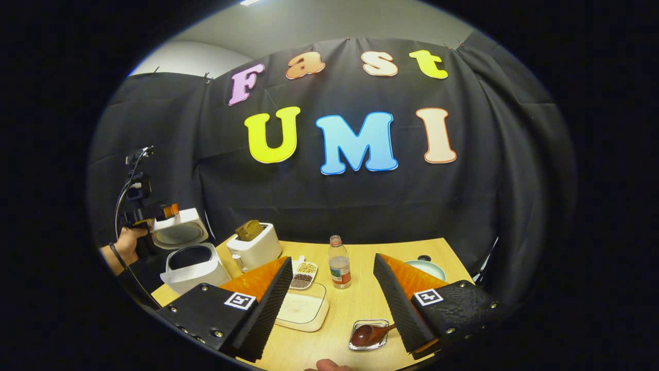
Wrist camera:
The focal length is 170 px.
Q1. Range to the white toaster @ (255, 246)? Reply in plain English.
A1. Close to 19.2 in.

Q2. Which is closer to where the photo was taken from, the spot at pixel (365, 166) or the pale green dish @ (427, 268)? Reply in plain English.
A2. The nearer one is the pale green dish @ (427, 268).

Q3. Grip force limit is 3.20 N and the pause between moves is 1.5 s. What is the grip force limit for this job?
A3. 3.20 N

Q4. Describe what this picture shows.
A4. A fisheye view shows two gripper jaws over a wooden table with a bottle, a toaster and some dishes, in front of a black curtain with colourful letters on it.

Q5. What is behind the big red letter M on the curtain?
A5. The M is blue, and the black curtain is behind it.

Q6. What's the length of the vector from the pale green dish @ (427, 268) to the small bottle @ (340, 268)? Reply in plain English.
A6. I'd say 11.9 in.

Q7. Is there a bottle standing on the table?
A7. Yes, a clear bottle is standing on the table.

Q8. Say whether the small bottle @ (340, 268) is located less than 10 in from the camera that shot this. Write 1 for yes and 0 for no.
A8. 0

